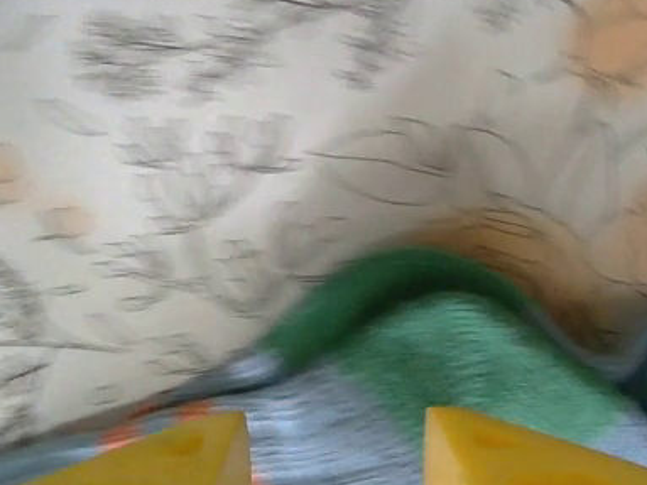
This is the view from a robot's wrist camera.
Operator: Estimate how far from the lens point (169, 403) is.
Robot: 14.9 centimetres
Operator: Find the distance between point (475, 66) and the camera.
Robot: 11.6 centimetres
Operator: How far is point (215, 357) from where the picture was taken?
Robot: 14.6 centimetres
